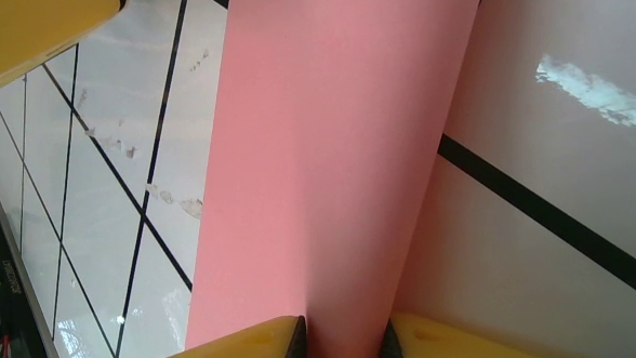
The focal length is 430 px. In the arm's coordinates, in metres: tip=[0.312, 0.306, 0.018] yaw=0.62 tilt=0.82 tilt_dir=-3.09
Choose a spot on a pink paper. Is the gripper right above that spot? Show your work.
Pink paper: at (353, 7)
Going straight down, the gripper lands at: (344, 336)
Error right in the image ≈ 0.003 m
Error up in the image ≈ 0.070 m
Image right, in the arm's axes = (cos(yaw), sin(yaw)) = (cos(0.62), sin(0.62)) = (0.814, 0.581)
Image up, in the arm's axes = (-sin(yaw), cos(yaw)) = (-0.581, 0.814)
Move = error right × image right + error up × image up = 0.003 × (0.814, 0.581) + 0.070 × (-0.581, 0.814) = (-0.038, 0.059) m
Target = tip + move = (0.312, 0.306) + (-0.038, 0.059) = (0.274, 0.365) m
Length of the move = √((-0.038)² + 0.059²) = 0.070 m
Lined up (within 0.02 m)? 0.070 ≥ 0.02, so no
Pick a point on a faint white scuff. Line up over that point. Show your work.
Faint white scuff: at (600, 95)
Going straight down, the gripper lands at: (344, 336)
Error right in the image ≈ 0.047 m
Error up in the image ≈ 0.047 m
Image right, in the arm's axes = (cos(yaw), sin(yaw)) = (cos(0.62), sin(0.62)) = (0.814, 0.581)
Image up, in the arm's axes = (-sin(yaw), cos(yaw)) = (-0.581, 0.814)
Move = error right × image right + error up × image up = 0.047 × (0.814, 0.581) + 0.047 × (-0.581, 0.814) = (0.011, 0.066) m
Target = tip + move = (0.312, 0.306) + (0.011, 0.066) = (0.323, 0.372) m
Length of the move = √(0.011² + 0.066²) = 0.067 m
Already lined up (within 0.02 m)? 0.067 ≥ 0.02, so no
